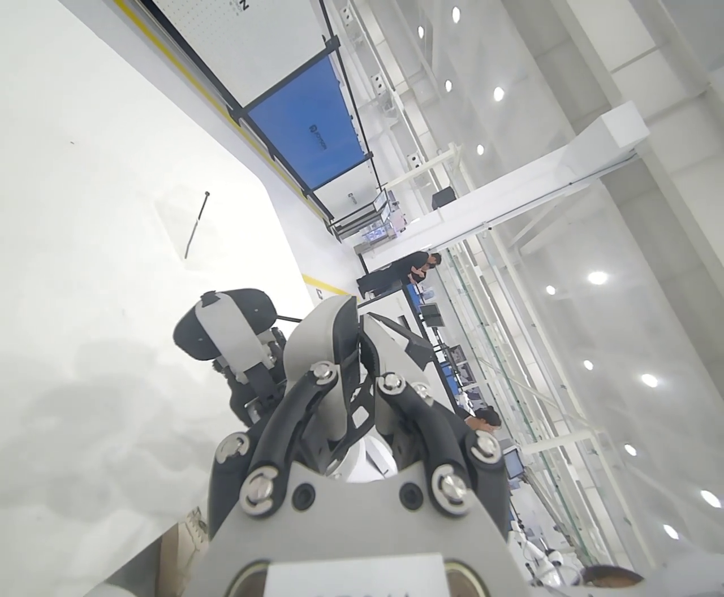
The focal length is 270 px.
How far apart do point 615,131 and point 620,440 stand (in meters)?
3.91

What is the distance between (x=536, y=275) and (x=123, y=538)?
16.087ft

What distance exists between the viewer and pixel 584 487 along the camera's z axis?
3971 mm

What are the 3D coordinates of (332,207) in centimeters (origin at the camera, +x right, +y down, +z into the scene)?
(-34.2, -152.8, 365.7)

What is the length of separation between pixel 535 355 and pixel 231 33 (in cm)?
525.0

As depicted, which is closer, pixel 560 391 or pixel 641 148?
pixel 641 148

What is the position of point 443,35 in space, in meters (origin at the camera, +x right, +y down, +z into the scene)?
(1.329, -4.256, 3.774)

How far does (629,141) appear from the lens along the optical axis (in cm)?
188.4

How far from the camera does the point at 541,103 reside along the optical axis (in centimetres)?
280.6

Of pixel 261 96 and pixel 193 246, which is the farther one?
pixel 261 96

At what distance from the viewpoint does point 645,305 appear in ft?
8.57

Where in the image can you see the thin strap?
(289, 319)

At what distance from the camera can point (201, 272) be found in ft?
1.10

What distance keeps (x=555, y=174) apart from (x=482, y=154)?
5.649ft

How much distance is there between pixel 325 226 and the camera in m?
3.60

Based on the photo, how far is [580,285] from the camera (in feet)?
10.86

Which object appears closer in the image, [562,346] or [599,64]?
[599,64]

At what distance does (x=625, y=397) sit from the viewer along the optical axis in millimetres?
3189
